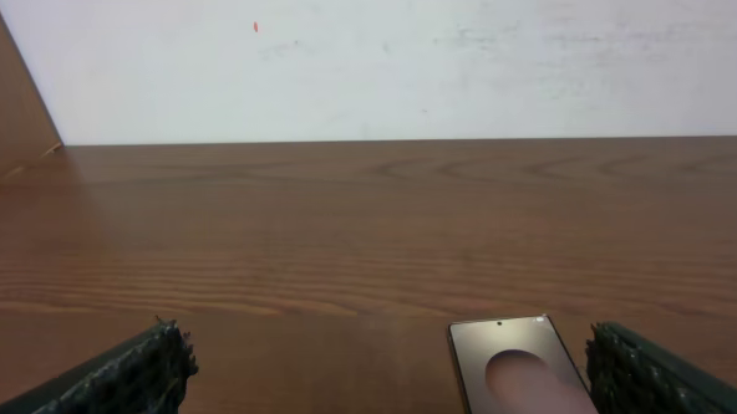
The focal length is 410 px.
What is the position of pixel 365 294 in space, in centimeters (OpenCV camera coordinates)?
(-0.3, 7.4, 34.3)

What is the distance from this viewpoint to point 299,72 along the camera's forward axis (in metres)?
0.572

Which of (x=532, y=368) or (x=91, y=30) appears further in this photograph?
(x=91, y=30)

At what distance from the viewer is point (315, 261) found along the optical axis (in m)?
0.382

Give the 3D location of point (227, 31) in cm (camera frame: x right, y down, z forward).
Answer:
(-19.3, -24.0, 55.3)

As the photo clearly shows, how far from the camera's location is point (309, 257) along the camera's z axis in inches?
15.22

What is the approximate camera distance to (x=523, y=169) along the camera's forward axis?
513 mm

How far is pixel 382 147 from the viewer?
0.592m

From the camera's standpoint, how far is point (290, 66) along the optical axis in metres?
0.569

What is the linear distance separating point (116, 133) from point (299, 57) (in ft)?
1.079

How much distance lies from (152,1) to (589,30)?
1.895 feet

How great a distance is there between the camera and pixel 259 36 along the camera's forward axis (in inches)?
21.76

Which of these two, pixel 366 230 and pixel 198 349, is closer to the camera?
pixel 198 349

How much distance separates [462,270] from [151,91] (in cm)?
52.8

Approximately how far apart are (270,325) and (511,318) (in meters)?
0.187

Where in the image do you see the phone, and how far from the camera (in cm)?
[514, 377], 26.5 cm

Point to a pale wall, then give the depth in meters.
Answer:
(390, 55), 0.548 meters

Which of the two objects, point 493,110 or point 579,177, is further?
point 493,110

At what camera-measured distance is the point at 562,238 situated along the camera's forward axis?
15.32 inches
